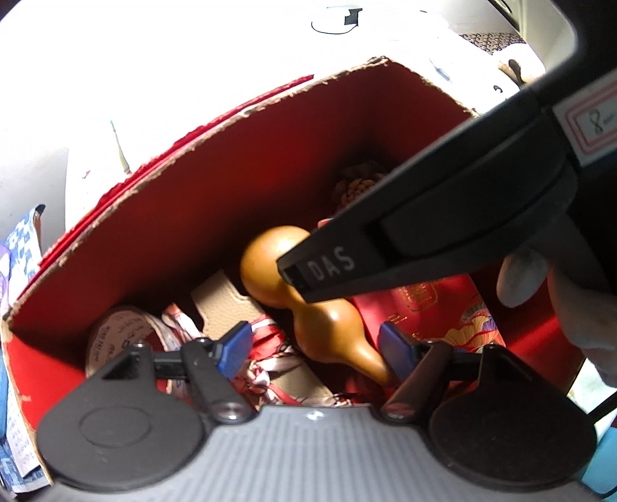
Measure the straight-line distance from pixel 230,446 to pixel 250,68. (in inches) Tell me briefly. Pixel 250,68 lies at a distance from pixel 230,446 of about 16.5 in.
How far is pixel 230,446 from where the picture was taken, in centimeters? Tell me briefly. From the viewpoint of this photo, pixel 230,446 is 4.9 cm away.
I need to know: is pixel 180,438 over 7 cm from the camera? No.
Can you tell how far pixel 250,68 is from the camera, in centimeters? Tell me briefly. From the lens, pixel 250,68 is about 33.1 cm away.
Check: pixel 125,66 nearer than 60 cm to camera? Yes.
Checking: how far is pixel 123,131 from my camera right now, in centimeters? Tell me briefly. Pixel 123,131 sits 31.6 cm from the camera.
